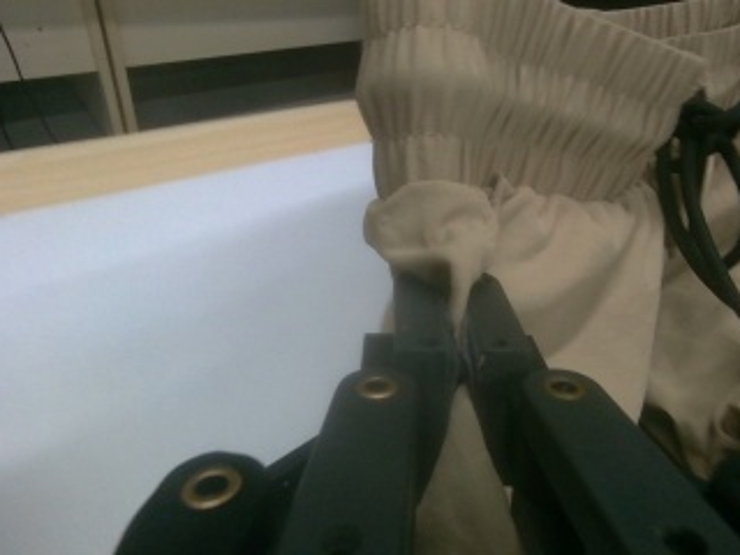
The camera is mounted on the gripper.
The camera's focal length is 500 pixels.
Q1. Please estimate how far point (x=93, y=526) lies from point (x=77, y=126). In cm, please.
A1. roughly 144.9 centimeters

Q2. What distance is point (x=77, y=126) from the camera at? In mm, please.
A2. roughly 1366 millimeters

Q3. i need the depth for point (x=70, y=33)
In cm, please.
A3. roughly 117.2 centimeters

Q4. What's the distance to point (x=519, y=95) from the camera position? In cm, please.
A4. roughly 13.9 centimeters

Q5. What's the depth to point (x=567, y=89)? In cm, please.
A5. roughly 14.5 centimeters

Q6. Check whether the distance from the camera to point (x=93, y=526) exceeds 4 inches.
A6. yes

